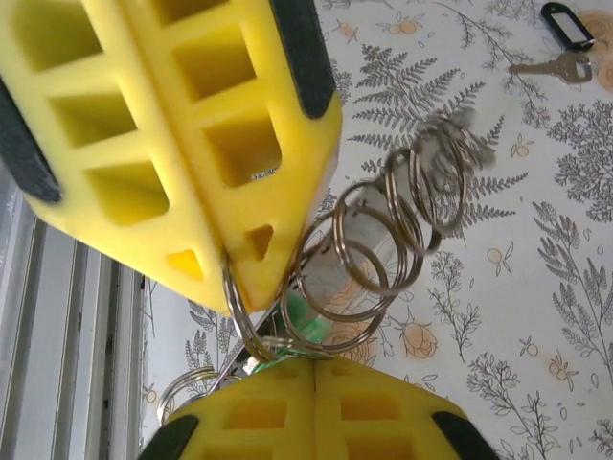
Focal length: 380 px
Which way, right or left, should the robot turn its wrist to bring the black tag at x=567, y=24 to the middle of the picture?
right

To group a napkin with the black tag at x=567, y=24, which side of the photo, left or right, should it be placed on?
right

